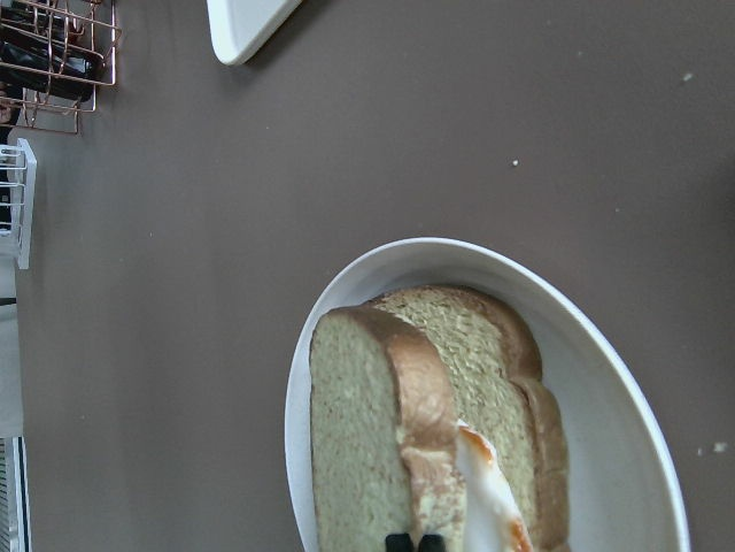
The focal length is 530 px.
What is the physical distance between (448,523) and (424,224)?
15.3 centimetres

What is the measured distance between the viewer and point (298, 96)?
12.83 inches

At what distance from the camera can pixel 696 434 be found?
0.164 metres

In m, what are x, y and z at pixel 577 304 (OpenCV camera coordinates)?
(0.075, 0.011, 0.193)

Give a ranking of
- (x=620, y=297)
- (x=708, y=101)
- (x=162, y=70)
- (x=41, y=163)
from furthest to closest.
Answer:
1. (x=41, y=163)
2. (x=162, y=70)
3. (x=620, y=297)
4. (x=708, y=101)

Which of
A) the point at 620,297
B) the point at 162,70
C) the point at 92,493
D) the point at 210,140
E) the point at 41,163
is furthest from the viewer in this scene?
the point at 41,163

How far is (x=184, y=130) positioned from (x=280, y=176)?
16.4 cm

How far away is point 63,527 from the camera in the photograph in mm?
846

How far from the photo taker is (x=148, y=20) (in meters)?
0.520

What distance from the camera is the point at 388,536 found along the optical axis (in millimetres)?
127

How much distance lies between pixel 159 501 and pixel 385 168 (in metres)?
0.428

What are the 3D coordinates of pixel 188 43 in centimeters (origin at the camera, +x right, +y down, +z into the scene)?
(-15.2, -19.5, 44.7)

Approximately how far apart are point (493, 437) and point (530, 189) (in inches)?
3.75

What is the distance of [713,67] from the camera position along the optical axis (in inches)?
6.24

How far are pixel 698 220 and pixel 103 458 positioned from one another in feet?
2.312

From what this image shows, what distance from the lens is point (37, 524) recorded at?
1020mm

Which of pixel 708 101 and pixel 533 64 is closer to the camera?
pixel 708 101

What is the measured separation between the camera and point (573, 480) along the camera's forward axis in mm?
187

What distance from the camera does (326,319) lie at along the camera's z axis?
182 millimetres

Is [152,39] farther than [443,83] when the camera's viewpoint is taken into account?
Yes

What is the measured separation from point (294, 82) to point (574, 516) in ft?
0.904

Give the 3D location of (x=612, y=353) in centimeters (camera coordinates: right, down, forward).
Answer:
(7.3, 2.4, 15.8)
